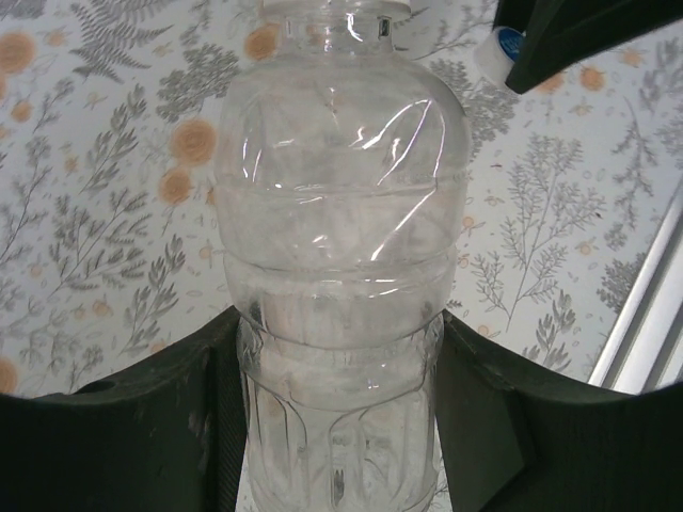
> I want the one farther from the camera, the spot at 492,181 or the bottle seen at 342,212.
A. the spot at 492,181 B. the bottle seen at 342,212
A
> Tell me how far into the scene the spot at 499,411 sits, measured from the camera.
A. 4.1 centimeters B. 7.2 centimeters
B
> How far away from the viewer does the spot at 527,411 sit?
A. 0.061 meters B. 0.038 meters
A
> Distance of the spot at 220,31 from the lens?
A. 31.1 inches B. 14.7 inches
B
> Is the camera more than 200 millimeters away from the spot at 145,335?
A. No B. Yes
B
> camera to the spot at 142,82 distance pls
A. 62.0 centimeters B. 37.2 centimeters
B
